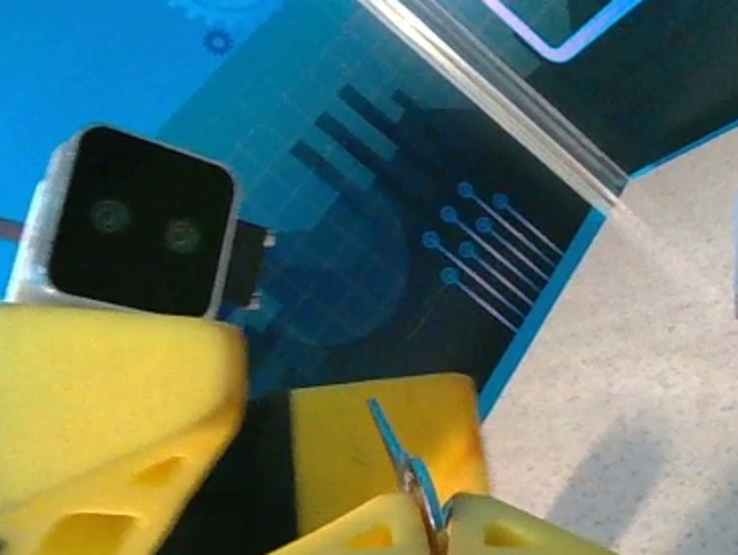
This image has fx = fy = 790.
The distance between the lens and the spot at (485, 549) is eight centimetres.
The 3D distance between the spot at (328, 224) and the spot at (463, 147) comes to eighteen centimetres.
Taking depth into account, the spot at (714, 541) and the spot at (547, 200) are fifty-six centimetres apart.
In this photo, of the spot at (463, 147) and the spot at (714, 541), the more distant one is the spot at (463, 147).
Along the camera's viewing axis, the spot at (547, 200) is ninety centimetres out.
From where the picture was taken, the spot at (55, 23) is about seventy-seven centimetres away.
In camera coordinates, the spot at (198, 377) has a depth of eleven centimetres.
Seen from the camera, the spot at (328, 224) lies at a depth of eighty-one centimetres.
